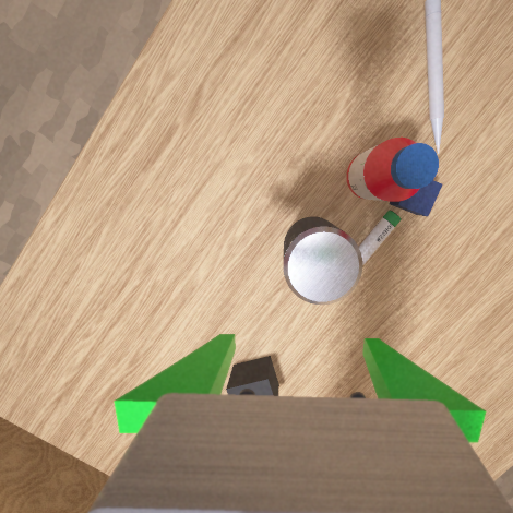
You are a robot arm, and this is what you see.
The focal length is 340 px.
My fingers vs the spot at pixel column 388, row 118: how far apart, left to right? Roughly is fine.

Best guess: 9 cm to the right.

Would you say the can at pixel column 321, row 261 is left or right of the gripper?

right

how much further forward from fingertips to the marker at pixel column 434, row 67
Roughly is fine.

24 cm from the fingertips.

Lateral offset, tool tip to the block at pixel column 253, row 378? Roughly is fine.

My estimate is 5 cm to the left.

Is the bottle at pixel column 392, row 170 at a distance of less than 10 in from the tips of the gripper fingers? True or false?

True

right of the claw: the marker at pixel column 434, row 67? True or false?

True

